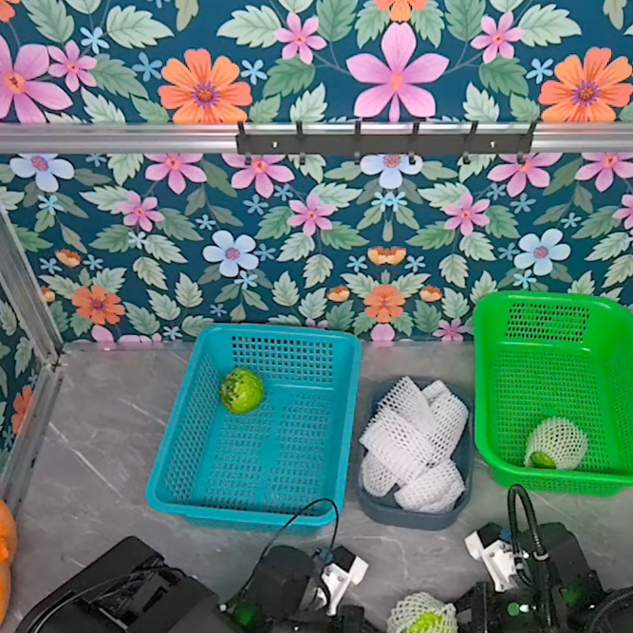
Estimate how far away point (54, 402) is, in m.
1.158
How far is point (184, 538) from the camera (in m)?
1.000
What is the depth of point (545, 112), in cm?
93.9
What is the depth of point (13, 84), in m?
0.904
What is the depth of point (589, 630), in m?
0.687
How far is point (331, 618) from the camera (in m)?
0.835
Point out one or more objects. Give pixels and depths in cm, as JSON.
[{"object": "white foam net sleeve", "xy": [567, 444], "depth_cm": 99.9}, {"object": "black hook rail", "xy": [247, 143], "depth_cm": 92.3}, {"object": "grey foam net tray", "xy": [462, 456], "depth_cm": 104.1}, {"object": "teal plastic basket", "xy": [288, 460], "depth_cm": 106.6}, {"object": "white foam net back", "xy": [410, 440], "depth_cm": 102.8}, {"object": "green custard apple back", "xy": [244, 393], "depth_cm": 108.9}]
